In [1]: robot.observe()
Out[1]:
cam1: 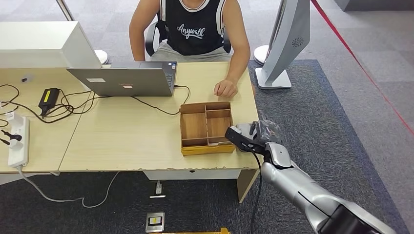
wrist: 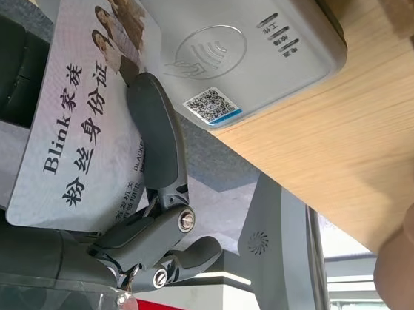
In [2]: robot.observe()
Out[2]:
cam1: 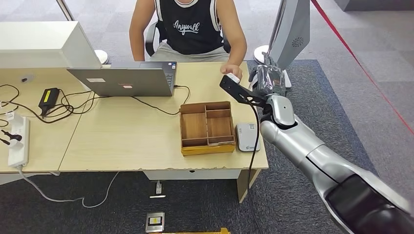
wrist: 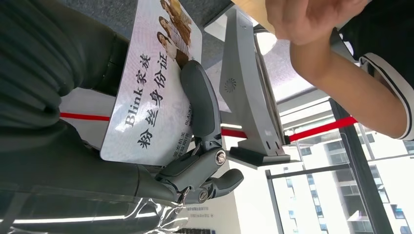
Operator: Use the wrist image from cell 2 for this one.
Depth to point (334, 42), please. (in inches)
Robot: 31.0 in
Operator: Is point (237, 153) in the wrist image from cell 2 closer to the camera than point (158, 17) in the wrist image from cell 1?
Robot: no
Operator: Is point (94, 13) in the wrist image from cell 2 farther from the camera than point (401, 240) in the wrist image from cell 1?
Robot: yes
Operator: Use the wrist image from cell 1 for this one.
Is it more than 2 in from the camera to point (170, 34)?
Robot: yes
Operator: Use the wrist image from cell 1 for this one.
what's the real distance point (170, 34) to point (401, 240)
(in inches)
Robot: 15.7 in
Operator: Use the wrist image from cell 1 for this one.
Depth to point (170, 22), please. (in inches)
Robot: 5.4 in
